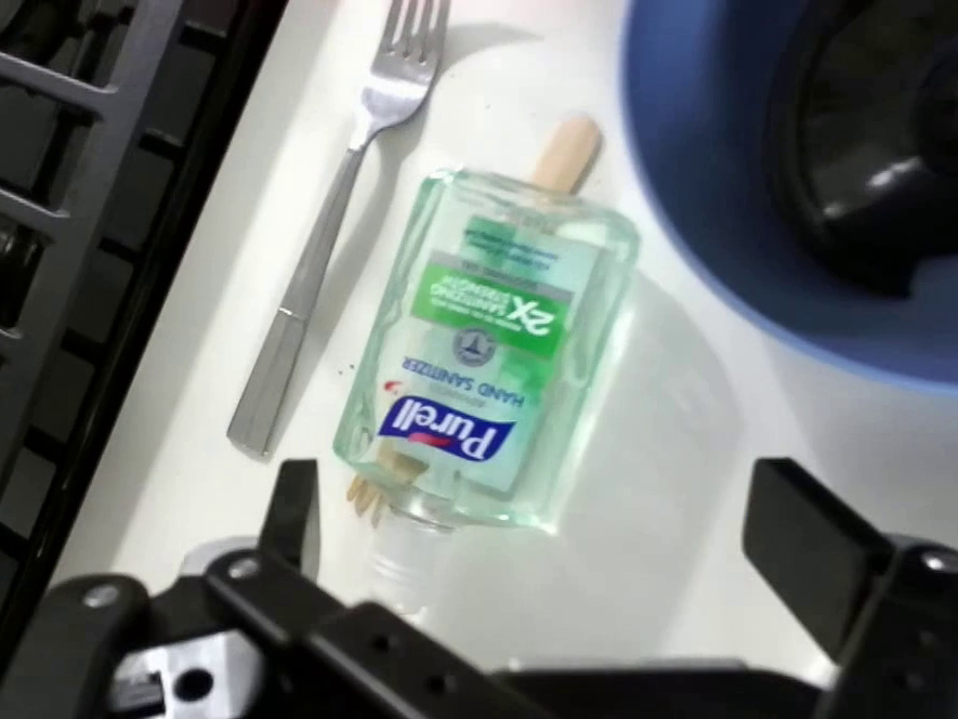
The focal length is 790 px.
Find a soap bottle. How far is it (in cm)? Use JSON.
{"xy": [512, 272], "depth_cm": 23.6}
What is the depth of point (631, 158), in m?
0.202
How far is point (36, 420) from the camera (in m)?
0.347
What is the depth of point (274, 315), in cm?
31.4
